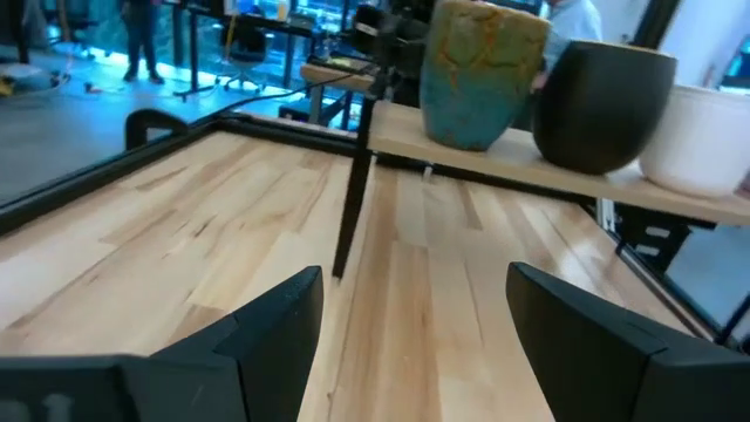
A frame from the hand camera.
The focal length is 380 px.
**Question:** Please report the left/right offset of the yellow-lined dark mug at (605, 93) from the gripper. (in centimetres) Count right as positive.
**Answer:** 18.2

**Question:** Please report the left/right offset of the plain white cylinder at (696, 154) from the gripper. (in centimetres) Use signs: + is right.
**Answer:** 28.4

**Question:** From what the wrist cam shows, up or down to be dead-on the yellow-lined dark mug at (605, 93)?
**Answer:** up

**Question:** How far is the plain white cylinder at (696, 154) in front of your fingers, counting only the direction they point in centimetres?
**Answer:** 25.1

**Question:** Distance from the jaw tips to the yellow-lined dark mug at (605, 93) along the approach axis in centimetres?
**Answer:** 24.1

